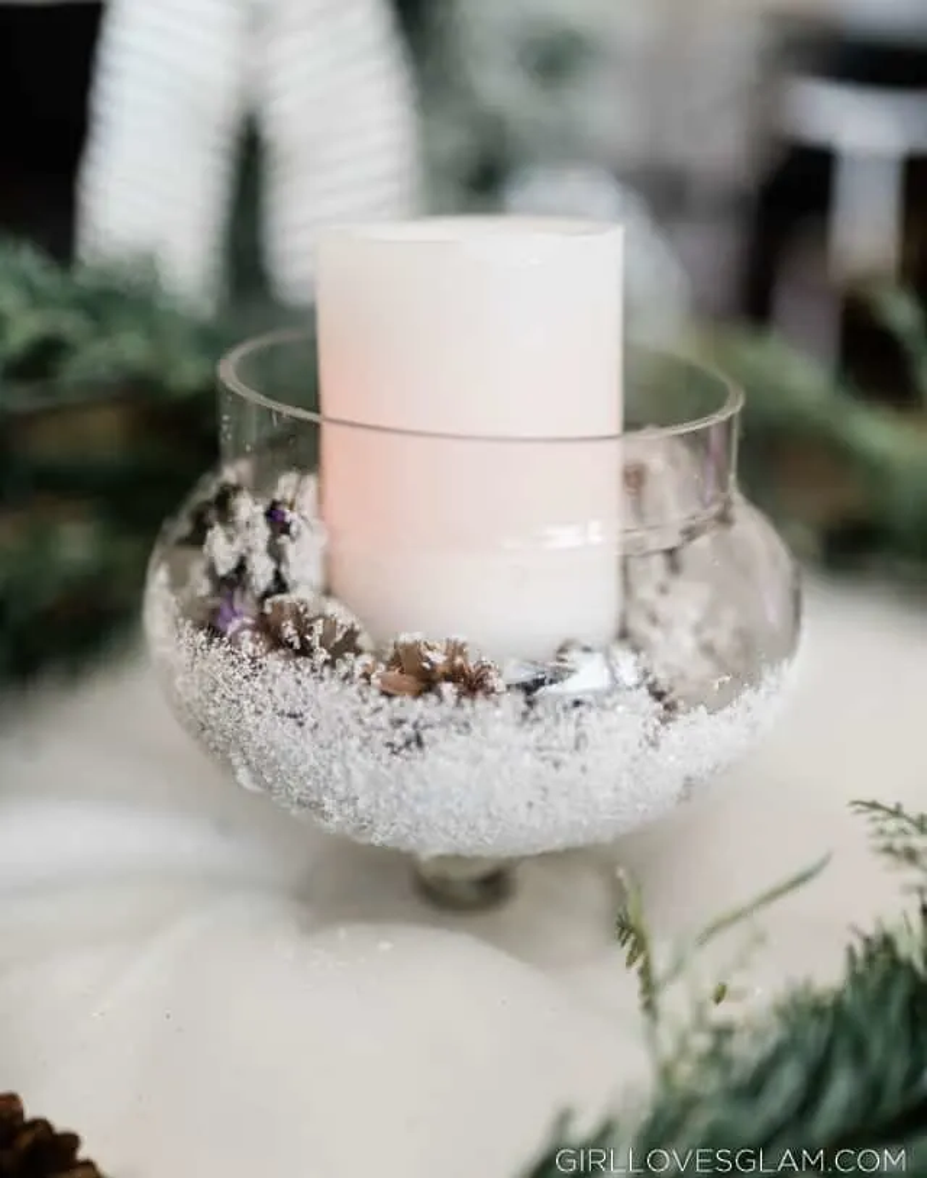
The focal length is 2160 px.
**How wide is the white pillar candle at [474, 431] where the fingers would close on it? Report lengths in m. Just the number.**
0.074

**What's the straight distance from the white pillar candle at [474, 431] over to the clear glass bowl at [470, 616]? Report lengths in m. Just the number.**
0.047

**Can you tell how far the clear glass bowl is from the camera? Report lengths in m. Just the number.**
0.537

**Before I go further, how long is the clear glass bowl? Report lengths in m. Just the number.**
0.163

